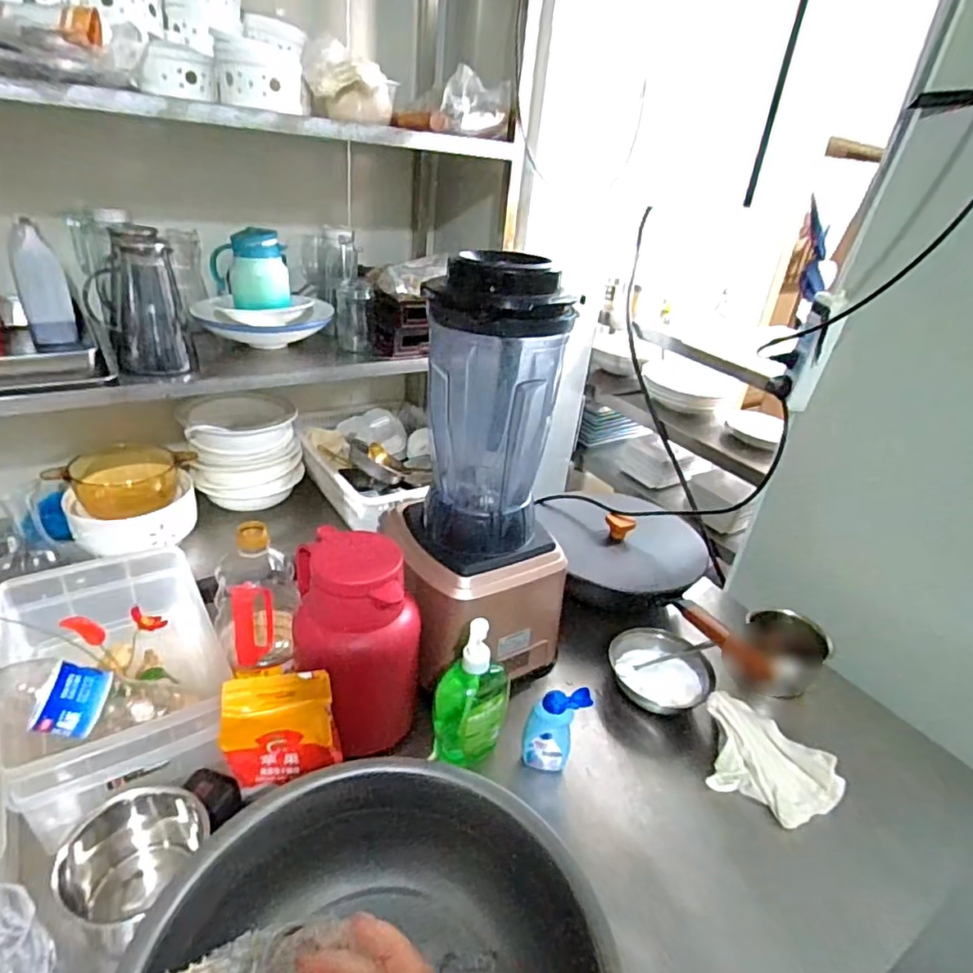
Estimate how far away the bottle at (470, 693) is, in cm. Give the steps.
Opposite edges: (484, 617), (447, 763)
True size ≈ 17.1 cm
Size in pixels = √((484 - 447)² + (763 - 617)²) = 151 px
Focal length ≈ 600 px
Depth = focal length × true size / size in pixels = 600 × 17.1 / 151 = 67.9 cm
